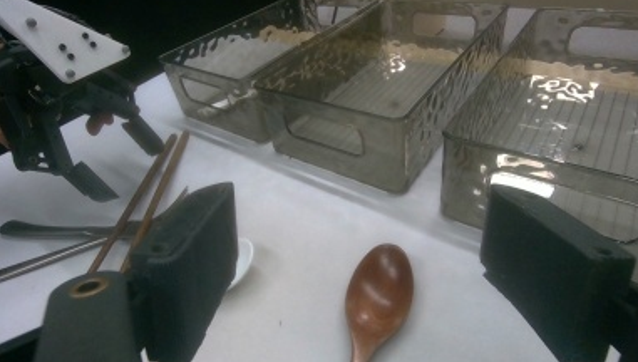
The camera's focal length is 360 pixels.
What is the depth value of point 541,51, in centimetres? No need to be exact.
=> 40
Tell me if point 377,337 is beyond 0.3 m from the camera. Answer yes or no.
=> no
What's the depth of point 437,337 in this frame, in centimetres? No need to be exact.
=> 21
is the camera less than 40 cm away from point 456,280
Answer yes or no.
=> yes
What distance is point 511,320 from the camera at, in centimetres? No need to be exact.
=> 21
